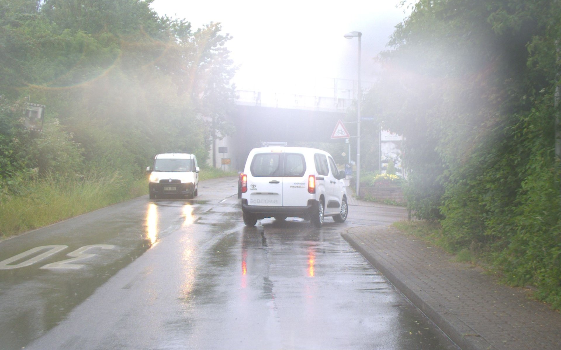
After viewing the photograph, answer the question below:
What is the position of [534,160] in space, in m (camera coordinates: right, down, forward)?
(3.02, -0.13, 11.80)

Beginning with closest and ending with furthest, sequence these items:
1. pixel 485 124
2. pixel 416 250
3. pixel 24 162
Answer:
pixel 485 124, pixel 416 250, pixel 24 162

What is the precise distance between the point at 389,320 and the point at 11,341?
3470 millimetres

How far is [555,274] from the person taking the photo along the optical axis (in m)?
10.4

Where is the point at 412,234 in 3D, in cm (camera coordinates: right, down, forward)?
(239, 111, 1785)

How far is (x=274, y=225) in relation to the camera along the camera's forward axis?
2250 centimetres

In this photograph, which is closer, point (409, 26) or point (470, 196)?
point (470, 196)

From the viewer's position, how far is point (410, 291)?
11.3m

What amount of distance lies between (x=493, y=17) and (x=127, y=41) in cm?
4618

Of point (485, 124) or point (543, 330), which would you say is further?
point (485, 124)

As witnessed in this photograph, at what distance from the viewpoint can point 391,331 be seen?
351 inches

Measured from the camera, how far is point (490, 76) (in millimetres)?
12177

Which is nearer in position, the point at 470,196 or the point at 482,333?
the point at 482,333

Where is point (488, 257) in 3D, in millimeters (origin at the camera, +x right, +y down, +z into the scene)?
(2751, 1127, 13110)

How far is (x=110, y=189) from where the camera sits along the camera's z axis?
32527 mm

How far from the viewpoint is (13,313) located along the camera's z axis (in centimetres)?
992

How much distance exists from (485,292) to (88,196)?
63.4 ft

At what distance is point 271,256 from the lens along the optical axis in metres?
22.0

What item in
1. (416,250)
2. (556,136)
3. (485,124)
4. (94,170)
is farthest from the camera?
(94,170)

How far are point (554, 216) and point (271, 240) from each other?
12.1 metres

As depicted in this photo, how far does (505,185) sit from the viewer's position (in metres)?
12.2

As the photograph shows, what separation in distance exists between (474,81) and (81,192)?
17223mm

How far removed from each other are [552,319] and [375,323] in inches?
64.3
